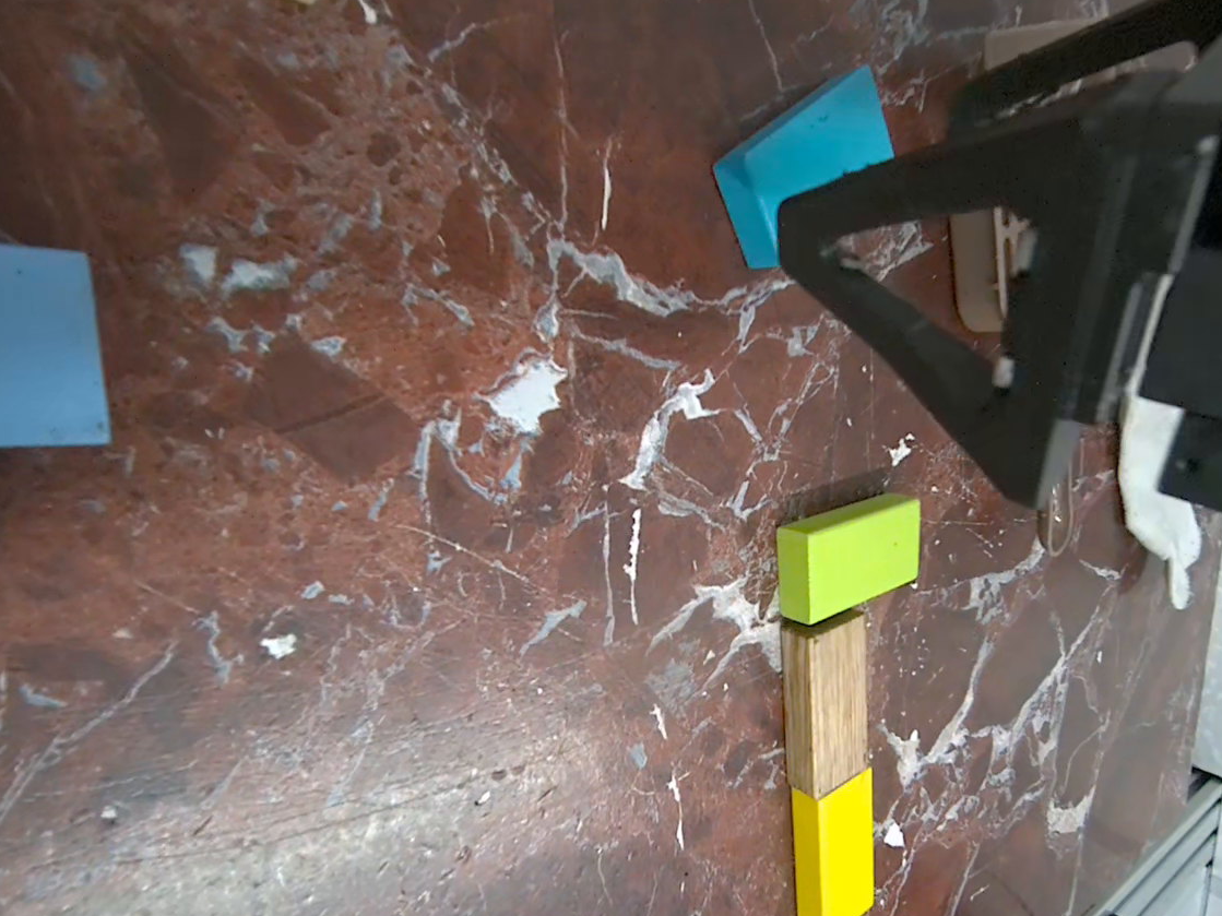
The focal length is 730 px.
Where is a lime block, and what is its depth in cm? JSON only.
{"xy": [849, 558], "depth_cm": 25.2}
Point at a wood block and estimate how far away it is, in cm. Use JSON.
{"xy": [821, 705], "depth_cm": 25.6}
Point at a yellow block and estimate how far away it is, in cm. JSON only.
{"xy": [832, 863], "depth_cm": 27.4}
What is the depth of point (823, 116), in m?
0.21
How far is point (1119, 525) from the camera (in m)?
0.43
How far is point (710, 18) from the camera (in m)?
0.20
